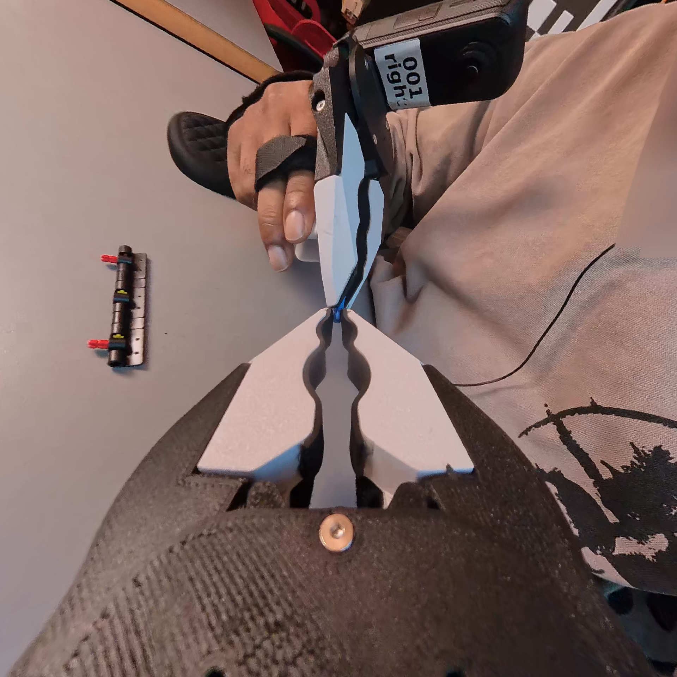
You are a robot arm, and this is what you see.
What is the distance between the camera and the table at 73,154?
A) 34 centimeters B) 22 centimeters
B) 22 centimeters
The black bar at 126,307 and pixel 598,450: distance?
A) 3 centimeters B) 29 centimeters C) 6 centimeters D) 13 centimeters
B) 29 centimeters
what is distance between pixel 212,220 and the table at 73,154
A) 10 centimeters B) 2 centimeters C) 6 centimeters D) 4 centimeters
A) 10 centimeters
Estimate depth: pixel 49,381.
A) 13 centimeters B) 9 centimeters
A) 13 centimeters
From where the camera stands, is pixel 59,63 or the black bar at 126,307 closer?
A) the black bar at 126,307 B) pixel 59,63
A) the black bar at 126,307
